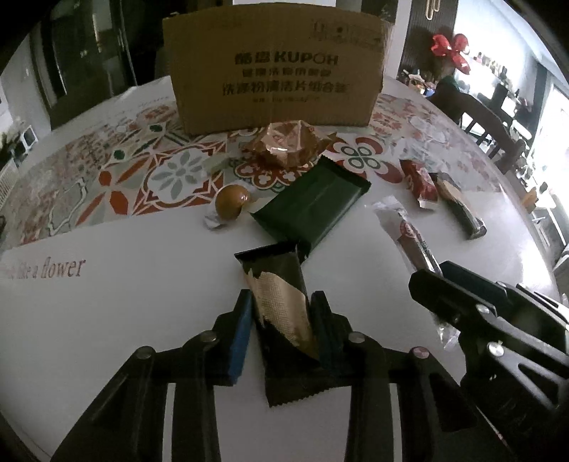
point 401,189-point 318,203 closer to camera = point 318,203
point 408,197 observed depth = 176 mm
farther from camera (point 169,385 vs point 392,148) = point 392,148
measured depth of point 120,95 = 416 mm
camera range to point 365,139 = 225 mm
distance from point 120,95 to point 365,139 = 703 mm
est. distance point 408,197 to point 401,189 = 10 mm
